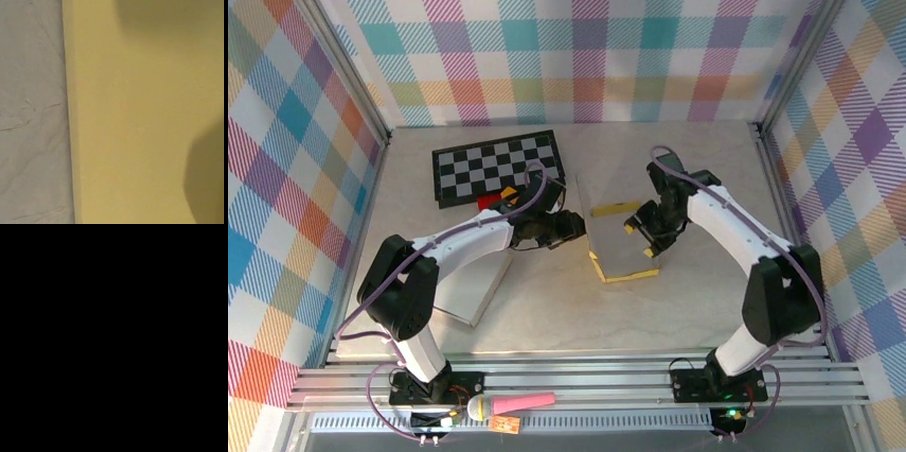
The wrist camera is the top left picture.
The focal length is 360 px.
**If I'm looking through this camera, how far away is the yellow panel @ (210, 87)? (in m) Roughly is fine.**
Depth: 0.09 metres.

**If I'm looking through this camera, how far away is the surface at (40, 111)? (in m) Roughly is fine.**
Depth: 0.19 metres.

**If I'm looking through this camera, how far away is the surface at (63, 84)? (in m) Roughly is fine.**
Depth: 0.19 metres.

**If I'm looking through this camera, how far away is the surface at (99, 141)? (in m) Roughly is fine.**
Depth: 0.16 metres.

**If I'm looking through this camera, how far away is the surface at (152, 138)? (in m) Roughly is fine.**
Depth: 0.12 metres.

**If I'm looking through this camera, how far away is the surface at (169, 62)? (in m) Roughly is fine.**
Depth: 0.10 metres.

